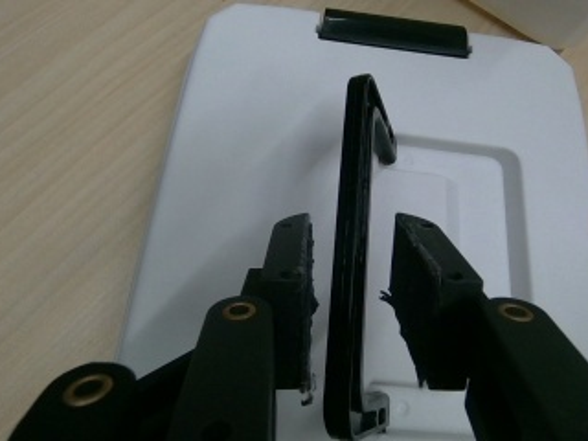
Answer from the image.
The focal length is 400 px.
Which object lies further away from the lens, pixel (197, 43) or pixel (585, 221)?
Pixel (197, 43).
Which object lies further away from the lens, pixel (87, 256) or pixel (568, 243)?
Pixel (87, 256).
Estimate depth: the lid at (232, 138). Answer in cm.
15.8 centimetres.
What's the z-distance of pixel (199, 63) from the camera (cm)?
17.0 centimetres.
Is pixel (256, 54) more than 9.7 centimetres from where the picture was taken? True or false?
True.
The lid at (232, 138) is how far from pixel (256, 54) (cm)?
4.2 centimetres.
